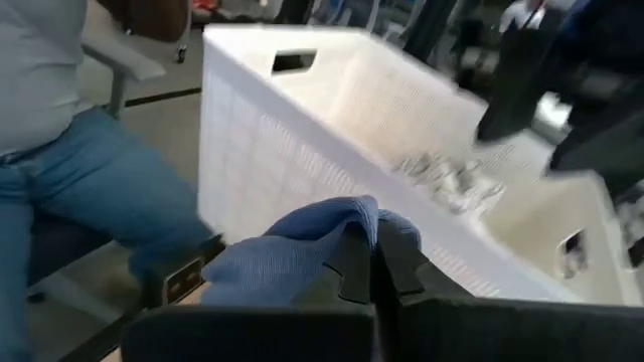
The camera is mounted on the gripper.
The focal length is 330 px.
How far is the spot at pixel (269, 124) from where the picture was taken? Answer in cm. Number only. 25.2
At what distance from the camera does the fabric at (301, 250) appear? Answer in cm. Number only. 10.7
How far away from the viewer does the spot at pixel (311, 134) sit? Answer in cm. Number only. 23.2
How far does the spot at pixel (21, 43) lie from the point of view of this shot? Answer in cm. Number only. 49.1
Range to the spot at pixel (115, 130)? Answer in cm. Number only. 72.4
